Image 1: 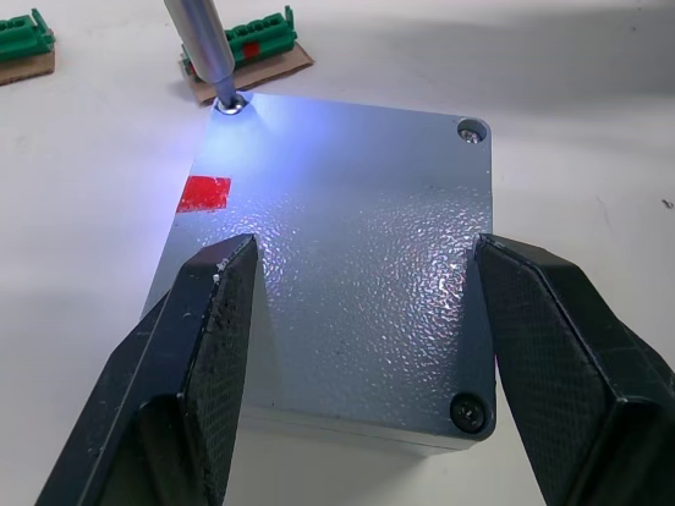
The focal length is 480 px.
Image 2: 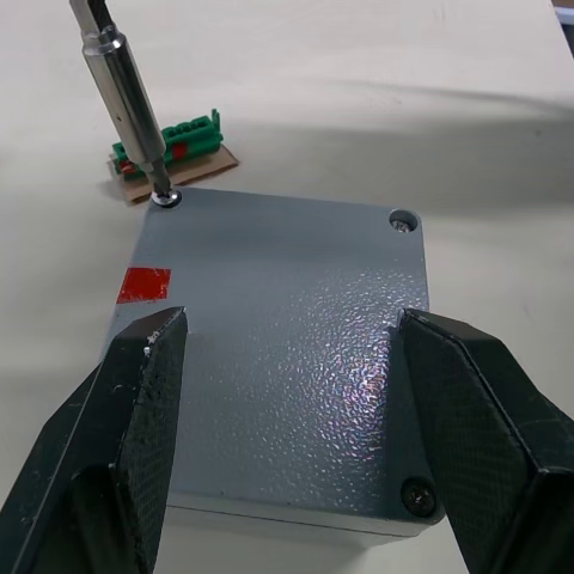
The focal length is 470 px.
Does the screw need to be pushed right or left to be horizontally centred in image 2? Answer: left
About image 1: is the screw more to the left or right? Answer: right
